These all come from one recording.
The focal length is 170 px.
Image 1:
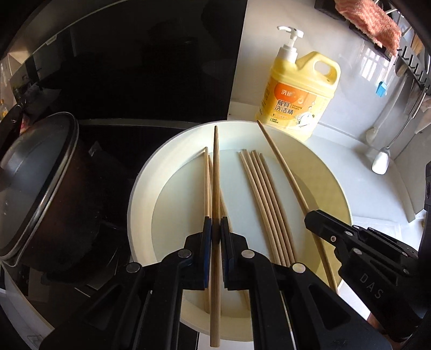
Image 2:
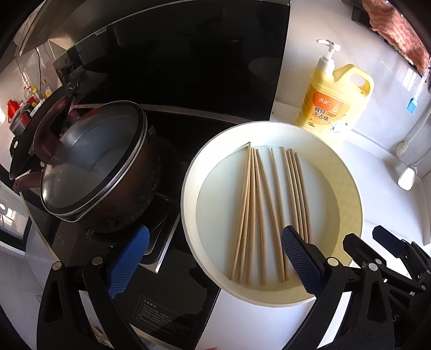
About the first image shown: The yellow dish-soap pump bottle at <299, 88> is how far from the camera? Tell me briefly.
I'd say 0.233 m.
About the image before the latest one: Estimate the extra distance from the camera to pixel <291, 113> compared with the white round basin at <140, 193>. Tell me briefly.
Close to 0.106 m.
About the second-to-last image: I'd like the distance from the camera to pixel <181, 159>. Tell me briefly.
Maybe 0.245 m.
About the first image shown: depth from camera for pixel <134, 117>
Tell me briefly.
About 0.338 m.
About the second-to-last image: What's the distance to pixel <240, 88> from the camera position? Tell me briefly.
Pixel <240, 88> sits about 0.340 m away.
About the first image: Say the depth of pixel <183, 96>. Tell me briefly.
Estimated at 0.288 m.
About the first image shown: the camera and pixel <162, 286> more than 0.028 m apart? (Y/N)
Y
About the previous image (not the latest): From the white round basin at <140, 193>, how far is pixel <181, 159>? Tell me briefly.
0.093 m or so.
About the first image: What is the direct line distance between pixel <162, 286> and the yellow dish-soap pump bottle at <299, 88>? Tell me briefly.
I'd say 0.321 m.
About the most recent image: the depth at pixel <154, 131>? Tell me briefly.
It's roughly 0.313 m from the lens.
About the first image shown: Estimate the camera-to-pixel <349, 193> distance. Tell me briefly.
0.290 m or so.
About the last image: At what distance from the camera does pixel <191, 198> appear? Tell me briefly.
0.236 m.
